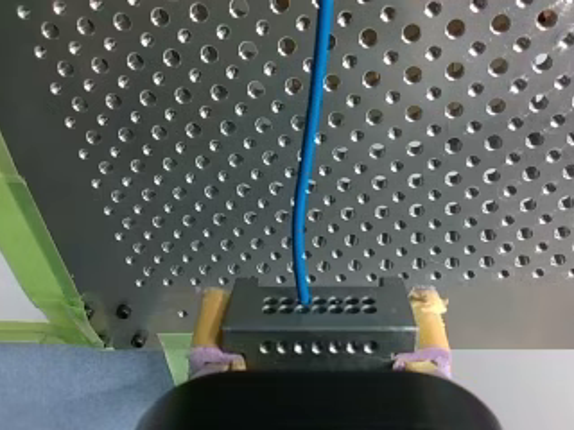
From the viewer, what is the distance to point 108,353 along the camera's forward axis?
0.444 meters

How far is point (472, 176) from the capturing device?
0.289m

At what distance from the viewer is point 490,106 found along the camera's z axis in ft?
0.882

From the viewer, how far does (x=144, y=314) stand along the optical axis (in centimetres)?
39.1

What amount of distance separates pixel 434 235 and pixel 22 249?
10.75 inches

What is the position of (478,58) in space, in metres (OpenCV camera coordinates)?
(0.090, -0.074, 0.254)

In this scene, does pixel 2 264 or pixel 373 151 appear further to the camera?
pixel 2 264

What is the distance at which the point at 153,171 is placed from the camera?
320 millimetres

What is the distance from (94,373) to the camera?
46.0 centimetres

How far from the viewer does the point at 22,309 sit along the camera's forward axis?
1.370 feet

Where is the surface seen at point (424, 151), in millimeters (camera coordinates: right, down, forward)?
(73, -34, 285)

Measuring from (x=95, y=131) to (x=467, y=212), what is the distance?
214 millimetres

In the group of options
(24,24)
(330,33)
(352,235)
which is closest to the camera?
(330,33)

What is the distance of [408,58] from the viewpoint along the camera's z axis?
0.852 ft

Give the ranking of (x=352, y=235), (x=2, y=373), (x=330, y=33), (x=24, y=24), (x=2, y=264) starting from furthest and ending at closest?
1. (x=2, y=373)
2. (x=2, y=264)
3. (x=352, y=235)
4. (x=24, y=24)
5. (x=330, y=33)

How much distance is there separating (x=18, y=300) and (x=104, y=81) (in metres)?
0.207

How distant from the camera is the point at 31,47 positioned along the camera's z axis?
28.9 cm

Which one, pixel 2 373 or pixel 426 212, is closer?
pixel 426 212

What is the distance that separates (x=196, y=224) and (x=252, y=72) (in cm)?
10.7

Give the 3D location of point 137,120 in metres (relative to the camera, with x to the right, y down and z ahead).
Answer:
(-0.082, -0.052, 0.305)

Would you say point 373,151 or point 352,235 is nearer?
point 373,151

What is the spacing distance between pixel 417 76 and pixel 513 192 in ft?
0.285
